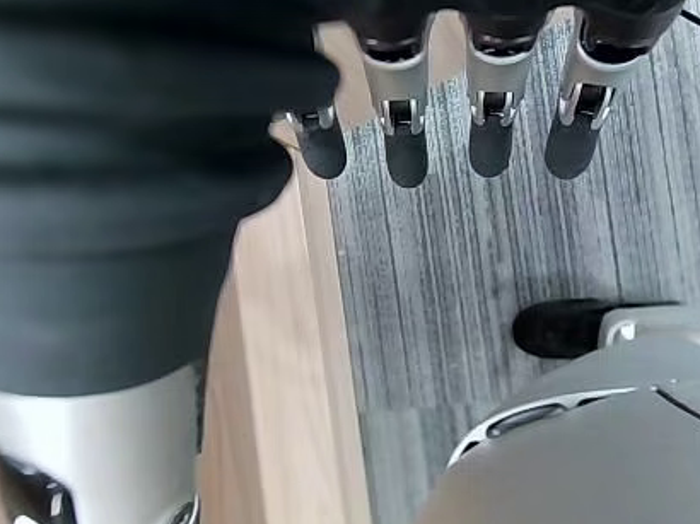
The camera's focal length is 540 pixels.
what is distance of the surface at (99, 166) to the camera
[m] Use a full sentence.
The distance between the lens and the surface at (99, 166) is 0.051 m.

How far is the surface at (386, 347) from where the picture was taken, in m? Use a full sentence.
From the viewpoint of this photo, the surface at (386, 347) is 0.679 m away.

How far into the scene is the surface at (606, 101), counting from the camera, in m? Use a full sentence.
Measured from the camera, the surface at (606, 101) is 0.144 m away.

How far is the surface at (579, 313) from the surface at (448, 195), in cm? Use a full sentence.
The surface at (579, 313) and the surface at (448, 195) are 20.9 cm apart.

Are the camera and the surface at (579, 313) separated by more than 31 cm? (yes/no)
Yes.

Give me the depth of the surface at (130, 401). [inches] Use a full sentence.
The surface at (130, 401) lies at roughly 2.7 in from the camera.

